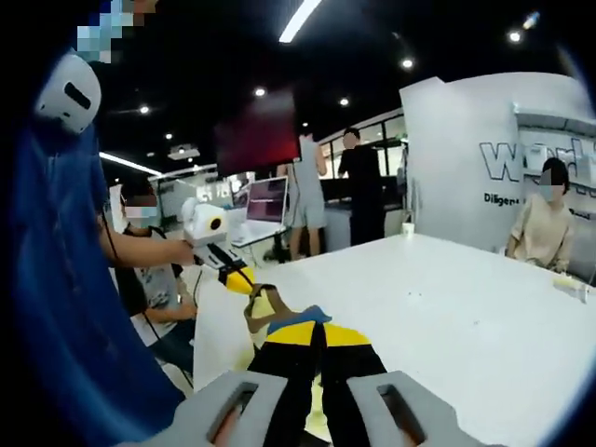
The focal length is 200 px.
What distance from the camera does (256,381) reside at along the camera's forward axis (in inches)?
1.94

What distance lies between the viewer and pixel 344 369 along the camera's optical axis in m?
0.06

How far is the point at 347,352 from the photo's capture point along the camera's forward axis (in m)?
0.07

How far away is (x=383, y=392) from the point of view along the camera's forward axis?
0.05 m

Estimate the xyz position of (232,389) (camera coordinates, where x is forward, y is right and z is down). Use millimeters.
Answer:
(43, -24, 48)

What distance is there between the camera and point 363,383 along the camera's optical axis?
4.8 centimetres

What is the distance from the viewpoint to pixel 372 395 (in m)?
0.04

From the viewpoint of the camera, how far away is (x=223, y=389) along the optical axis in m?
0.04

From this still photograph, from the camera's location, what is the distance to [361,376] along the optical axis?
0.06 m

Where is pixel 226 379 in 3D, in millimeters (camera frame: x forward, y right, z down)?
(48, -27, 48)

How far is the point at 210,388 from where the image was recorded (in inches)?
1.73

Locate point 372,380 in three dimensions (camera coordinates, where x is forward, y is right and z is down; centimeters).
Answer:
(4.9, 2.1, 4.8)
